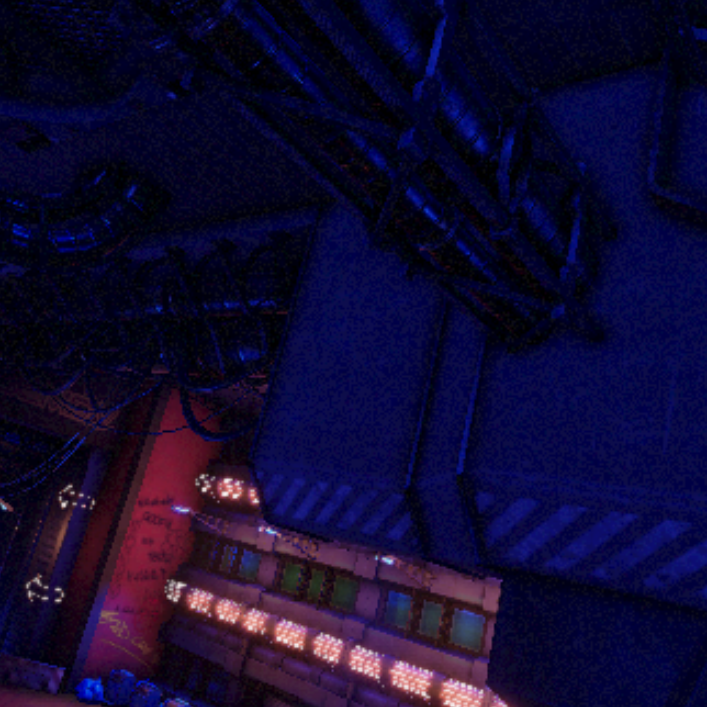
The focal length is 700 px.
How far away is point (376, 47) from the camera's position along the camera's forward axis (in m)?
4.34

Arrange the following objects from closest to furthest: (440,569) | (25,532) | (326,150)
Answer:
(326,150), (440,569), (25,532)

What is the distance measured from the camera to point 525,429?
6.87 metres

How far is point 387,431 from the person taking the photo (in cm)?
950

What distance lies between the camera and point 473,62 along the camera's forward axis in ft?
26.6

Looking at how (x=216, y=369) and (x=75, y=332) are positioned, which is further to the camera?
(x=75, y=332)

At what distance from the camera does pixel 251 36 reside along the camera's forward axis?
12.5 feet

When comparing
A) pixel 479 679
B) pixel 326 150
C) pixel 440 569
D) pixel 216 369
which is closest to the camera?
pixel 326 150

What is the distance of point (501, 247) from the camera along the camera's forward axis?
636 cm

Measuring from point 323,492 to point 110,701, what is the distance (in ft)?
71.5

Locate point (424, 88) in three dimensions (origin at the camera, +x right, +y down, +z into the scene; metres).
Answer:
(0.42, -1.60, 4.26)

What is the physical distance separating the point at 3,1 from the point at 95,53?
3.74ft

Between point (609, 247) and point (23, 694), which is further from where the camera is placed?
point (23, 694)

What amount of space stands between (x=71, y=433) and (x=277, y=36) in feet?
89.4

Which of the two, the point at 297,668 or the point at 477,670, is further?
the point at 297,668

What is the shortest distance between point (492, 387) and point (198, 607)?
24873mm

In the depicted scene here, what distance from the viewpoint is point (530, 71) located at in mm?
8060

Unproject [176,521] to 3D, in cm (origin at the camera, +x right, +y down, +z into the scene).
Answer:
(-786, 738, 3051)

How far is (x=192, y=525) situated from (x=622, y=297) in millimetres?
27486

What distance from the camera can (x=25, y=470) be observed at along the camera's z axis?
3141cm

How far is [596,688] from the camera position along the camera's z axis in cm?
656

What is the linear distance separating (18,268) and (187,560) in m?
22.9

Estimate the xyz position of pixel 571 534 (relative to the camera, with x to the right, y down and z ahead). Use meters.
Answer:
(1.96, 1.65, 6.65)
